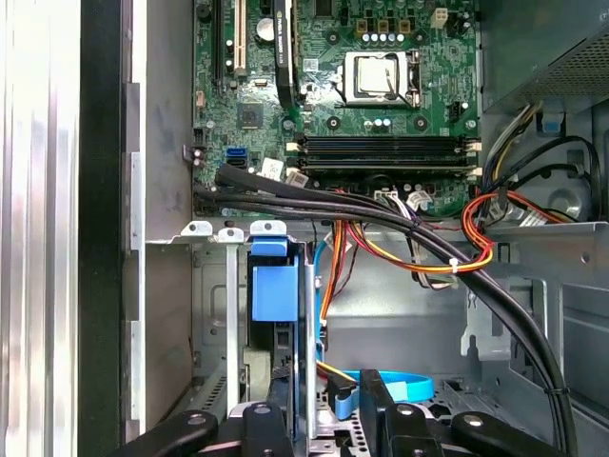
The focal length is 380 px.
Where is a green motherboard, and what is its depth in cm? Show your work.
Location: (240, 113)
Edge pixels: (193, 93), (477, 93)
Span in pixels = 477 - 193 = 284 px
True span ~ 24.5 cm
Distance = focal length * true span / span in pixels = 380 * 24.5 / 284 = 32.8 cm
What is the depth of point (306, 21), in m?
0.325
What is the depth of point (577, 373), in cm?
27.0
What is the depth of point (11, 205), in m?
0.337
